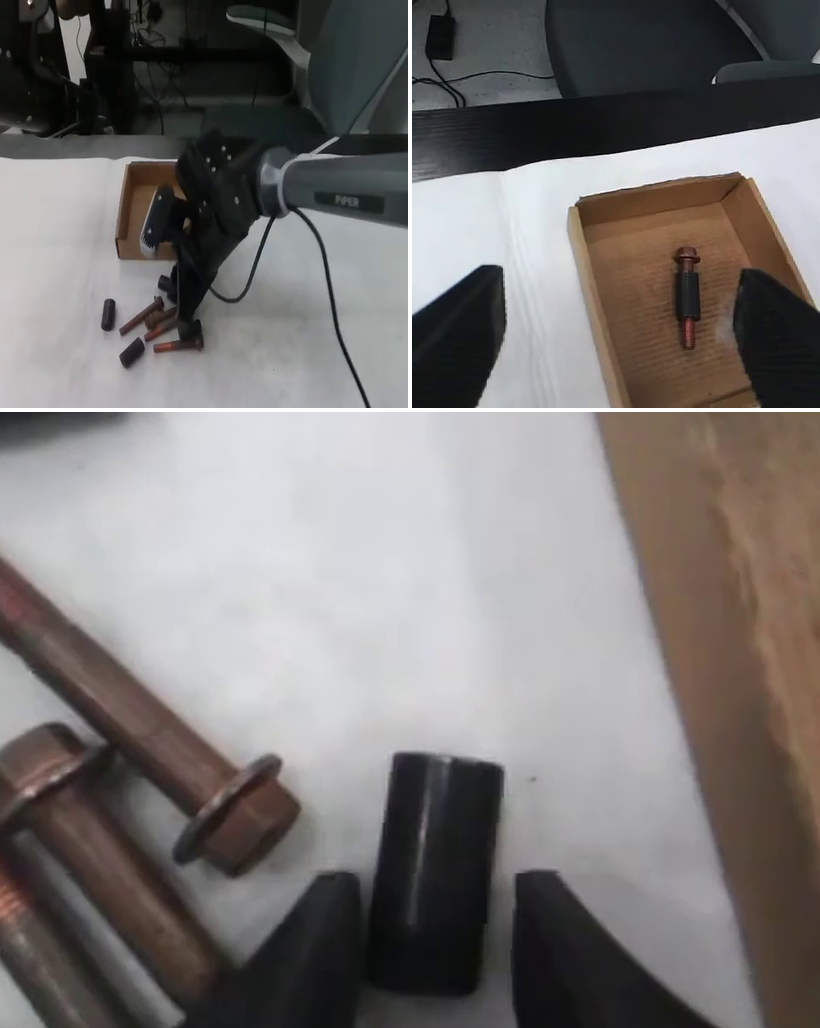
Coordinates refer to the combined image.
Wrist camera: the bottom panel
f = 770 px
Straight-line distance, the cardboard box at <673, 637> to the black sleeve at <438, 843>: 1.9 inches.
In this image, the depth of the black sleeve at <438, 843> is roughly 4.4 inches.
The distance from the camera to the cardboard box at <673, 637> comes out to 4.7 inches.
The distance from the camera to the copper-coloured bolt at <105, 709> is 4.6 inches.
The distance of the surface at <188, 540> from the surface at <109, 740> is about 1.4 inches.
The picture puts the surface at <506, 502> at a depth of 5.3 inches.
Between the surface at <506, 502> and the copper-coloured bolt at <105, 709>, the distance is 2.9 inches.
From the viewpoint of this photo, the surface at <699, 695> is 4.6 inches away.
